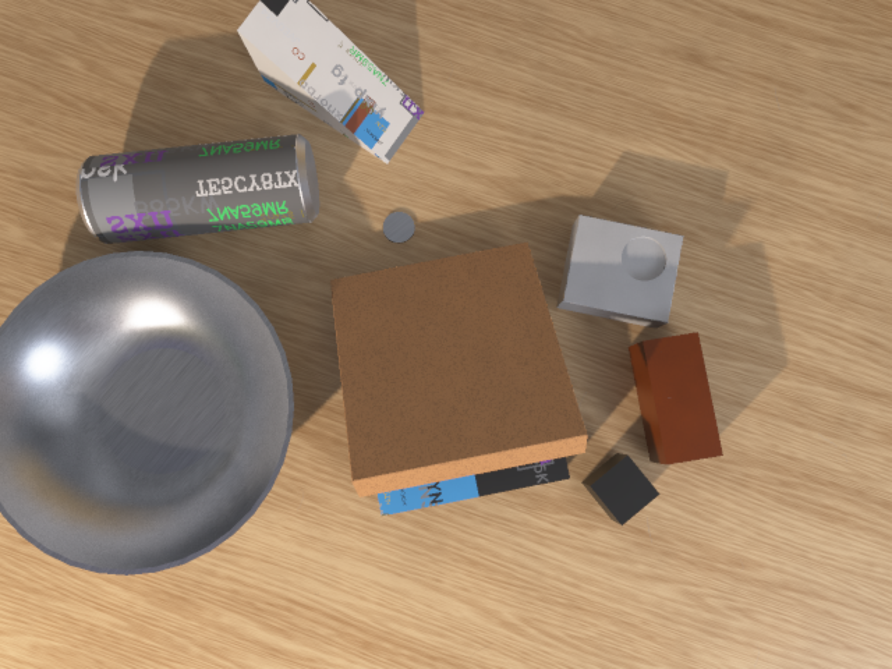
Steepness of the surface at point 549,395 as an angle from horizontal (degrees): 28
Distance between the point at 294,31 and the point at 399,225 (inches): 5.1
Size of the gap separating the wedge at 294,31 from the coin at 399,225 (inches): 1.3
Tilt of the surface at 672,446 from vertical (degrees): 89
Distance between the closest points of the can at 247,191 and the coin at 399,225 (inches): 1.6
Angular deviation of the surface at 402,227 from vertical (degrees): 90
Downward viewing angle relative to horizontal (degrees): 83
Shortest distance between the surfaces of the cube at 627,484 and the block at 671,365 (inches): 0.5
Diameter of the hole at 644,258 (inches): 1.1
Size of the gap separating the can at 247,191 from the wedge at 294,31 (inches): 0.9
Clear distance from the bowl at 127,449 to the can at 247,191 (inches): 0.7
